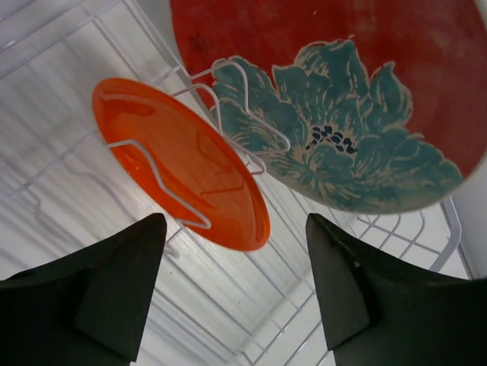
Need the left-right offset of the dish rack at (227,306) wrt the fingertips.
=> It comes to 1.5cm to the left.
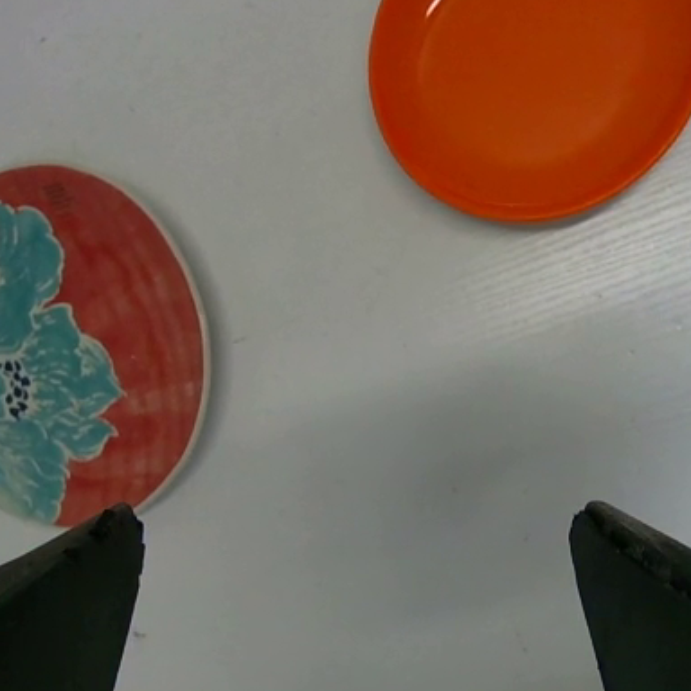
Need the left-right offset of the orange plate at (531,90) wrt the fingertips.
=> It comes to 8.2cm to the right.
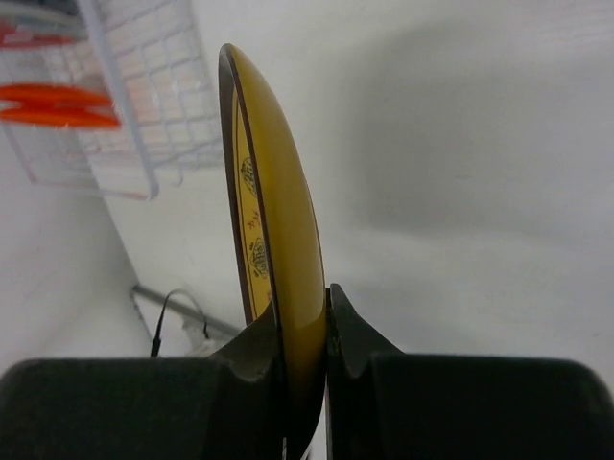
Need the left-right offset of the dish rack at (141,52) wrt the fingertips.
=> It comes to 20.0cm to the left.
